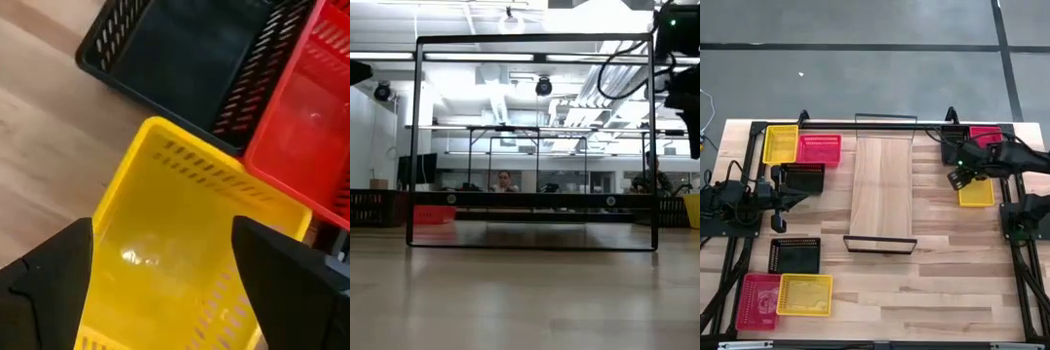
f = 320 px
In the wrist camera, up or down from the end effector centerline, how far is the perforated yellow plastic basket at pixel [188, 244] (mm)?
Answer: Down 76 millimetres
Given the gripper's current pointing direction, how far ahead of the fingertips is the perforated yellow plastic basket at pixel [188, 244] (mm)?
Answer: Roughly 107 millimetres
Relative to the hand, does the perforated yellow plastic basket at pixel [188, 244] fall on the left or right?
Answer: Right
